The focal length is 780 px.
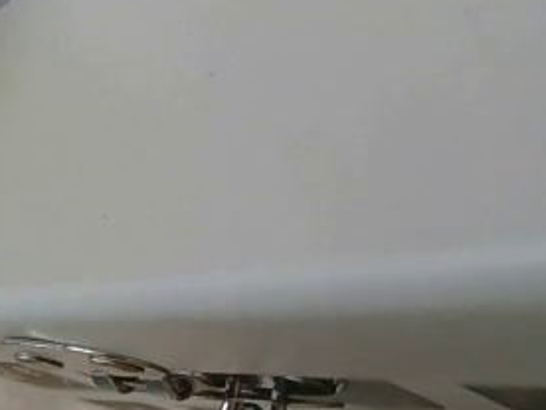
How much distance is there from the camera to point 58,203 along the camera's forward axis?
66mm

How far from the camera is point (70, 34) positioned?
83 mm

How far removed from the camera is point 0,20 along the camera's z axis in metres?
0.110

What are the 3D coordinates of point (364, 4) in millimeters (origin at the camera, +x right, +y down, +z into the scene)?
(5, -12, 46)

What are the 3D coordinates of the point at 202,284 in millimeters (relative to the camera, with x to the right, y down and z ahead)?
(-4, 5, 46)

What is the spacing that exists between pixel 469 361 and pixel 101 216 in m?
0.029

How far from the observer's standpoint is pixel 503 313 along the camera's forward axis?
1.31 inches

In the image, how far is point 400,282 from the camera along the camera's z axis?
0.116ft

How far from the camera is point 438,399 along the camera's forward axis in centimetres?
6.3

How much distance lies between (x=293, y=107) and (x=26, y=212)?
3.4 centimetres

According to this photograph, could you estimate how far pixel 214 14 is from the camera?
5.9cm

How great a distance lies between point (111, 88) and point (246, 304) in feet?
0.101

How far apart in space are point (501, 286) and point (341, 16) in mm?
22

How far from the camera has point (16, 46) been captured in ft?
0.319

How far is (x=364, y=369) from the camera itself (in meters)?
0.051

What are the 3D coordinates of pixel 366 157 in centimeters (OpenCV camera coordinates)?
(0.5, -0.2, 4.1)

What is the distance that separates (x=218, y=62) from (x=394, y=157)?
0.020 meters
